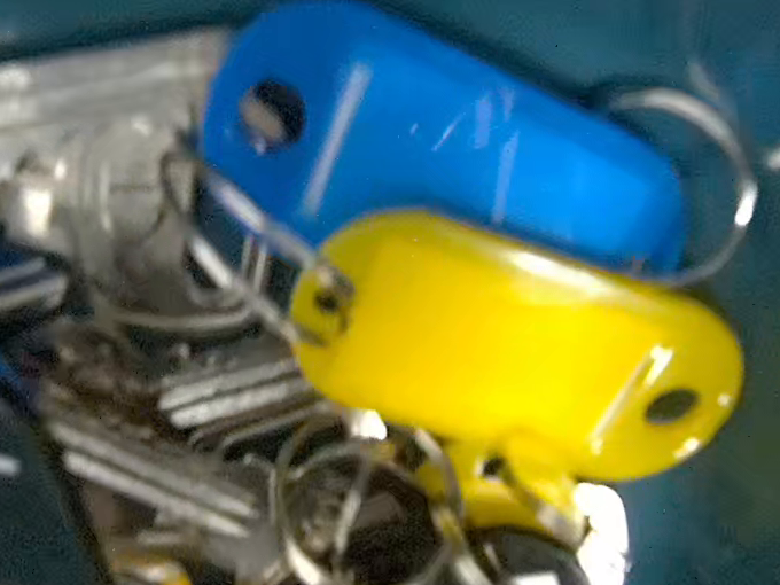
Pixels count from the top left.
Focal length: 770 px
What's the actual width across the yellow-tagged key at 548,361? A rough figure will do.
Best guess: 2cm.
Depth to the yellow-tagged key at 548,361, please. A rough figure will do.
About 7cm from the camera.
